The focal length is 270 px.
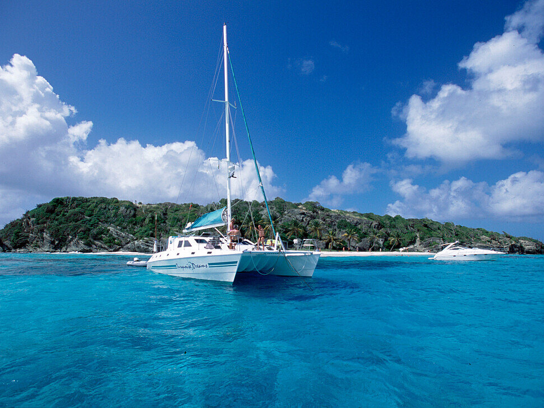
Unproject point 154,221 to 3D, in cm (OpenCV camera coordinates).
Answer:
(-2493, 375, 5665)

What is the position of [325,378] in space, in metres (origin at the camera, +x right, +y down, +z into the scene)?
(0.93, 3.03, 4.62)

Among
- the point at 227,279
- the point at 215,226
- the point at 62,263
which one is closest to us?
the point at 227,279

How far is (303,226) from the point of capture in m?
59.3

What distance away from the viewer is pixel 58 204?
60250mm

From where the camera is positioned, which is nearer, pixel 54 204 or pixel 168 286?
pixel 168 286

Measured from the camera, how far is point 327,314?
8.71 metres

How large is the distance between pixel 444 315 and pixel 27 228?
244 ft

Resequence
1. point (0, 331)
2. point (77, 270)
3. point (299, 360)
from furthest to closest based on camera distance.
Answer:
point (77, 270)
point (0, 331)
point (299, 360)

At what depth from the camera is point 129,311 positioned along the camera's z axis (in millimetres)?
8977

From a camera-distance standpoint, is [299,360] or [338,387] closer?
[338,387]

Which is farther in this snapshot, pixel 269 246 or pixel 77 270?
pixel 77 270

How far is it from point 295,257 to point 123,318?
27.2 feet

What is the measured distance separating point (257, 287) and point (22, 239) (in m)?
66.1

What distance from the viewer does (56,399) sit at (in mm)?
3853

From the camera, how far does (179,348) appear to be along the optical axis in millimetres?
5861

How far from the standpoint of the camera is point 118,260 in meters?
34.3

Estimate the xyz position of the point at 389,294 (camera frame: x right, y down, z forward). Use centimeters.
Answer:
(558, 433, 1265)

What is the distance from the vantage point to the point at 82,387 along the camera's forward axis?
165 inches

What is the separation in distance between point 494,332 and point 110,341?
9750mm

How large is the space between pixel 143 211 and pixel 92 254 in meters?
14.2

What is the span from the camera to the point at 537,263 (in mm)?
34755

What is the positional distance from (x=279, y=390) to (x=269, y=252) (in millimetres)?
8098
